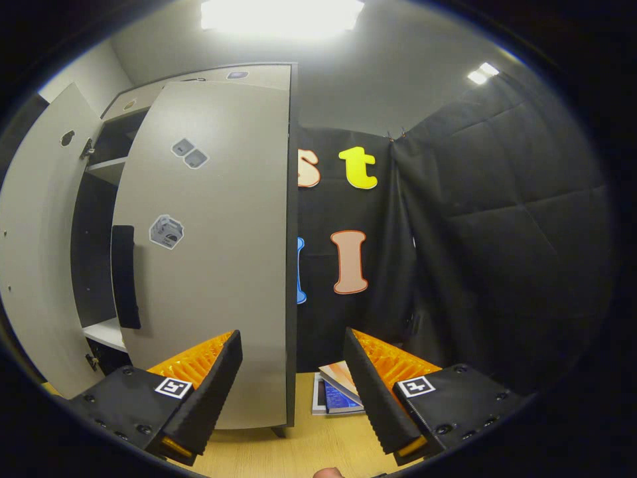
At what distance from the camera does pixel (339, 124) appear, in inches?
41.5
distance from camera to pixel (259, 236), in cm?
25.6
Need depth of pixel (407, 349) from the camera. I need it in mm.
854
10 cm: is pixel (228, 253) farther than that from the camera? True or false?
True
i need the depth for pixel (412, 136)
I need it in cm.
88.7
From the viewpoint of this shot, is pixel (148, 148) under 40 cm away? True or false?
True
